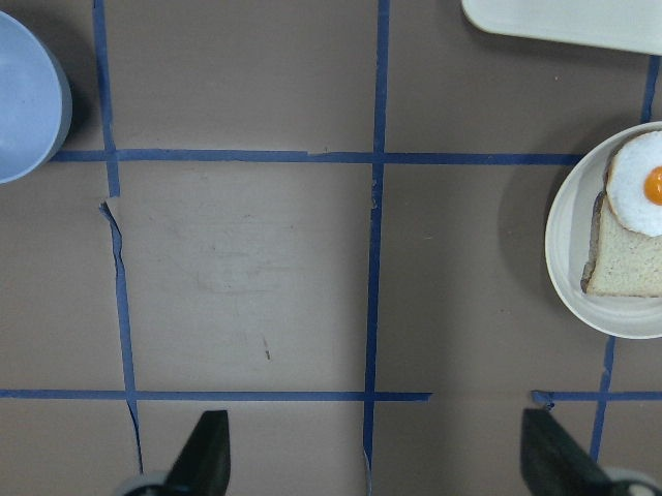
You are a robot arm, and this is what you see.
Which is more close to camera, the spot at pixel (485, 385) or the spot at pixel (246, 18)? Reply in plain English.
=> The spot at pixel (246, 18) is nearer the lens.
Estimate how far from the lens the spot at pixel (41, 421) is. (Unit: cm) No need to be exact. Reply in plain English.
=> I'd say 49 cm.
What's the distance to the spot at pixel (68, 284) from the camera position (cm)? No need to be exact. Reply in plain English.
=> Its depth is about 45 cm.
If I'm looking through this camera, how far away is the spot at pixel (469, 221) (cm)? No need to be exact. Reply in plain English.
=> Roughly 45 cm.
